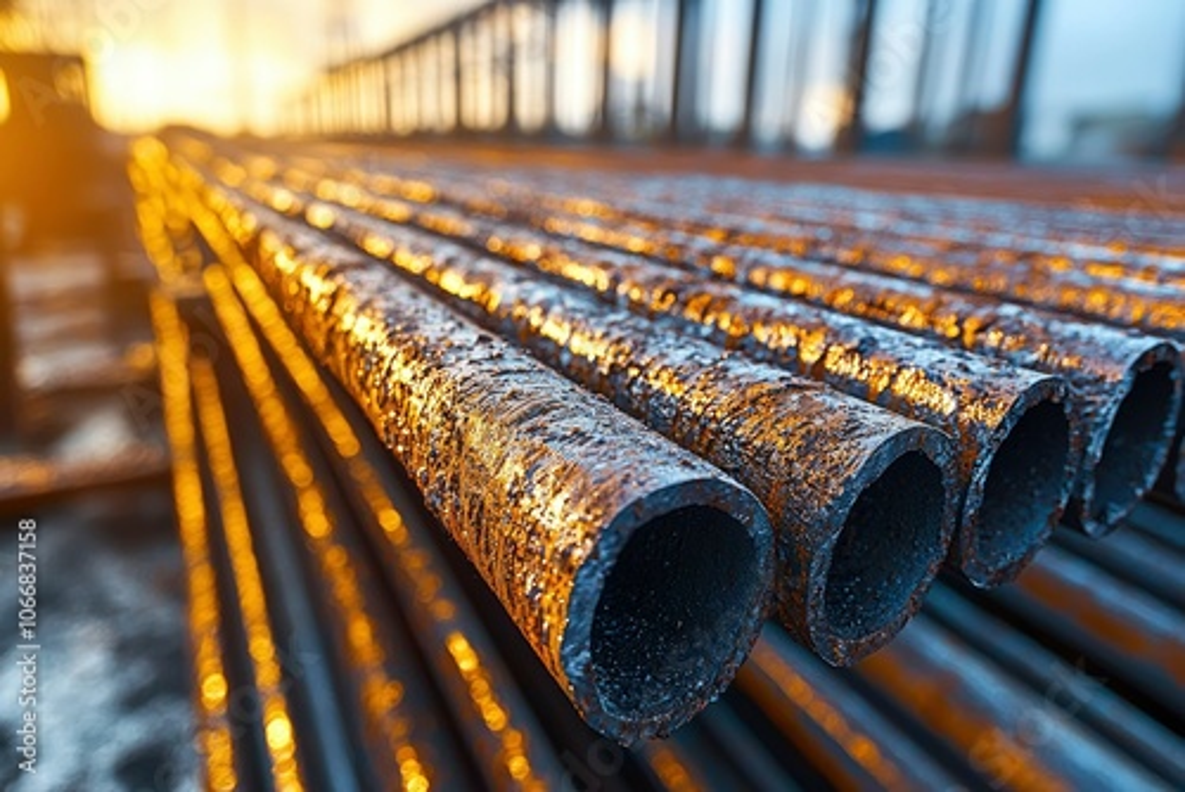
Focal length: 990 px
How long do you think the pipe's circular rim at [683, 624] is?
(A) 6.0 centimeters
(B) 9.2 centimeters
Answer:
(A) 6.0 centimeters
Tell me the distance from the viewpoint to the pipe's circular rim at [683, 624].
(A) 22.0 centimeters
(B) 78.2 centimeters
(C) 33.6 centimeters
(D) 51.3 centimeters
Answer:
(A) 22.0 centimeters
